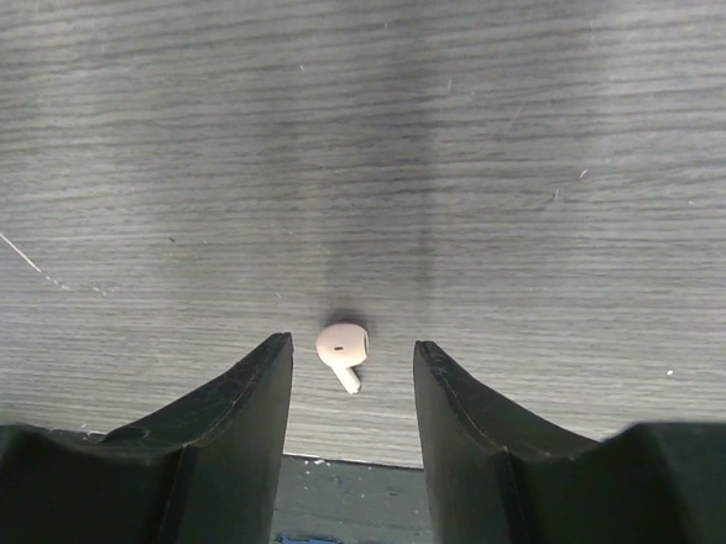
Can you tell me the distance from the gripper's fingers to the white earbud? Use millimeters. Estimated at 16 mm.
